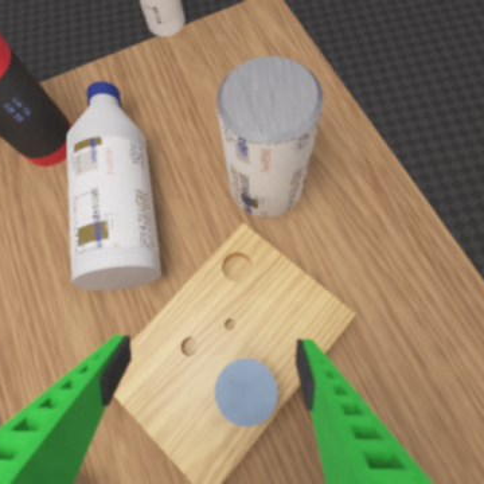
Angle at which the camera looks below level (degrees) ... 71
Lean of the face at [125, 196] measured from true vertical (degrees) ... 52
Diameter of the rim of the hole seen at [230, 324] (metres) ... 0.008
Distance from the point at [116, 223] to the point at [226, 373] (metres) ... 0.131
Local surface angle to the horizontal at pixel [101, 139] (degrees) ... 12
